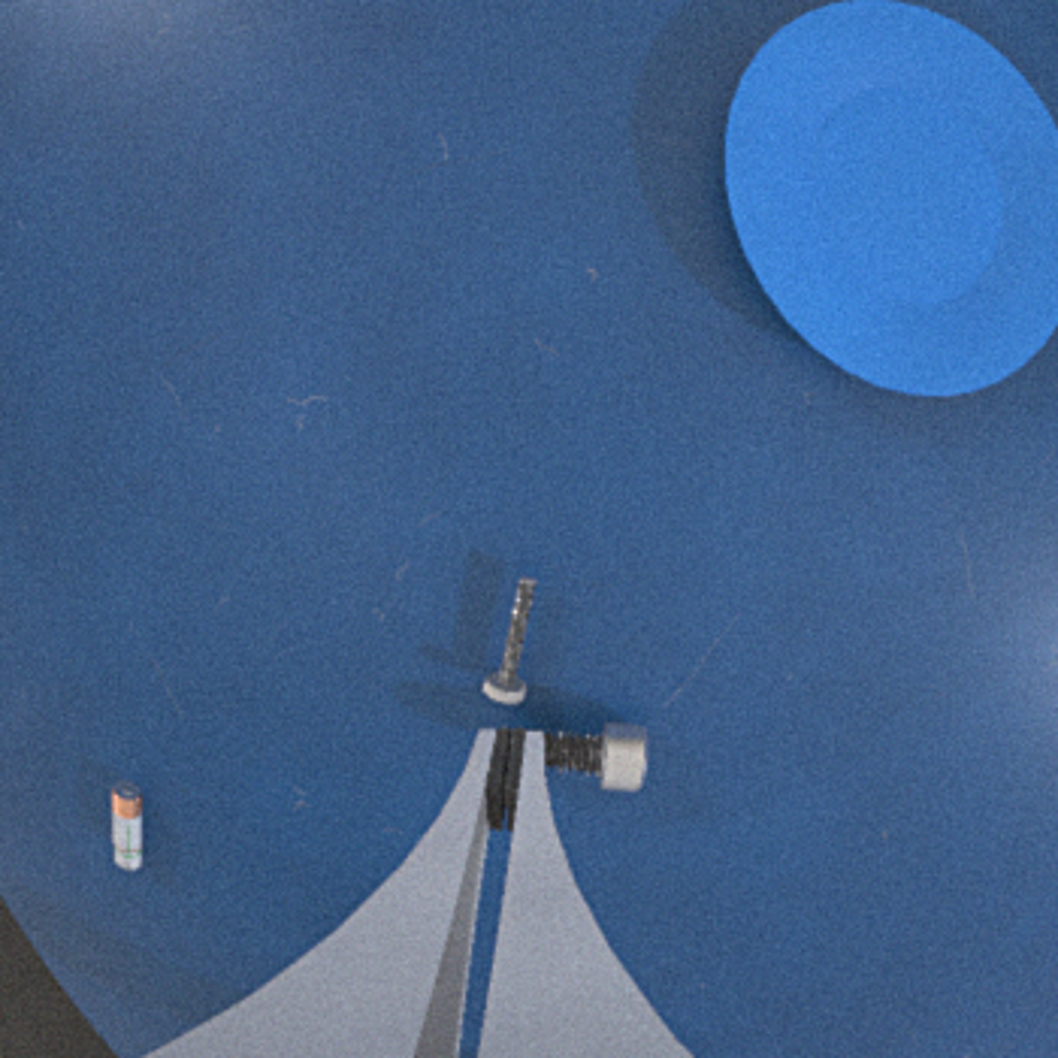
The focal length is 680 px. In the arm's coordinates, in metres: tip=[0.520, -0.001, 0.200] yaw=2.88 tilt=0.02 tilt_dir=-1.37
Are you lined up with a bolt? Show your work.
Bolt: at (506, 675)
Where the gripper would land: (544, 567)
Offset right in the image ≈ -0.013 m
Offset up in the image ≈ -0.038 m
Image right, in the arm's axes = (cos(yaw), sin(yaw)) = (cos(2.88), sin(2.88)) = (-0.966, 0.259)
Image up, in the arm's axes = (-sin(yaw), cos(yaw)) = (-0.259, -0.966)
Move = offset right * image right + offset up * image up = -0.013 * (-0.966, 0.259) + (-0.038) * (-0.259, -0.966) = (0.022, 0.033) m
Target = tip + move = (0.520, -0.001) + (0.022, 0.033) = (0.542, 0.032) m
Length of the move = sqrt(0.022^2 + 0.033^2) = 0.040 m
Lined up (within 0.02 m)? 0.040 >= 0.02, so no
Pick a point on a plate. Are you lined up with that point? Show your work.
Plate: at (902, 197)
Where the gripper would land: (544, 567)
Offset right in the image ≈ 0.125 m
Offset up in the image ≈ 0.131 m
Image right, in the arm's axes = (cos(yaw), sin(yaw)) = (cos(2.88), sin(2.88)) = (-0.966, 0.259)
Image up, in the arm's axes = (-sin(yaw), cos(yaw)) = (-0.259, -0.966)
Move = offset right * image right + offset up * image up = 0.125 * (-0.966, 0.259) + 0.131 * (-0.259, -0.966) = (-0.155, -0.094) m
Target = tip + move = (0.520, -0.001) + (-0.155, -0.094) = (0.365, -0.095) m
Length of the move = sqrt((-0.155)^2 + (-0.094)^2) = 0.181 m
Lined up (within 0.02 m)? 0.181 >= 0.02, so no
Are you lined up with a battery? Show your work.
Battery: at (128, 823)
Where the gripper would land: (544, 567)
Offset right in the image ≈ -0.194 m
Offset up in the image ≈ -0.136 m
Image right, in the arm's axes = (cos(yaw), sin(yaw)) = (cos(2.88), sin(2.88)) = (-0.966, 0.259)
Image up, in the arm's axes = (-sin(yaw), cos(yaw)) = (-0.259, -0.966)
Move = offset right * image right + offset up * image up = -0.194 * (-0.966, 0.259) + (-0.136) * (-0.259, -0.966) = (0.223, 0.081) m
Target = tip + move = (0.520, -0.001) + (0.223, 0.081) = (0.743, 0.080) m
Length of the move = sqrt(0.223^2 + 0.081^2) = 0.237 m
Lined up (within 0.02 m)? 0.237 >= 0.02, so no
